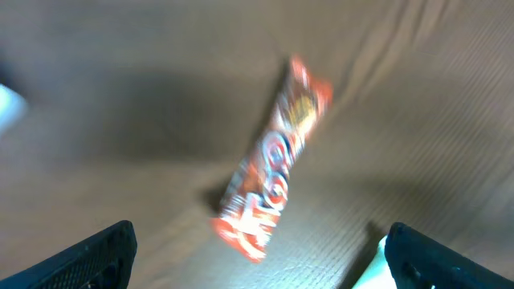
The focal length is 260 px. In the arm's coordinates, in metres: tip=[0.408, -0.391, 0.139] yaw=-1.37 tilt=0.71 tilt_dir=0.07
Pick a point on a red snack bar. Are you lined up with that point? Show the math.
Red snack bar: pixel (273, 160)
Where the gripper would land, going straight down: (240, 221)
Error right in the image ~ 0.028 m
Error up in the image ~ 0.052 m
Image right, in the arm's axes = (cos(yaw), sin(yaw)) = (cos(-1.37), sin(-1.37)) = (0.199, -0.980)
Image up, in the arm's axes = (-sin(yaw), cos(yaw)) = (0.980, 0.199)
Move = error right * image right + error up * image up = 0.028 * (0.199, -0.980) + 0.052 * (0.980, 0.199) = (0.057, -0.017) m
New position = tip + move = (0.408, -0.391) + (0.057, -0.017) = (0.465, -0.408) m
Length of the move = sqrt(0.057**2 + (-0.017)**2) = 0.059 m
Lined up (within 0.02 m)? 0.059 >= 0.02, so no
